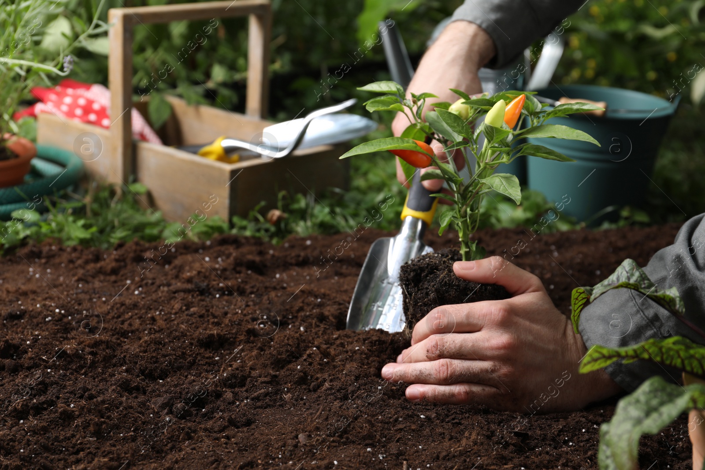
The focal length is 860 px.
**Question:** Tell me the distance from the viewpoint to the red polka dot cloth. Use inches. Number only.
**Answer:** 45.0

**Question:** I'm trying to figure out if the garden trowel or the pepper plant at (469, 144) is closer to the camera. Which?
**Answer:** pepper plant

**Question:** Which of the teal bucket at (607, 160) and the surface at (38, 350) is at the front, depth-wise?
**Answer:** surface at (38, 350)

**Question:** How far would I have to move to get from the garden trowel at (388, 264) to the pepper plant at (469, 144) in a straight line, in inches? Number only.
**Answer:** 7.1

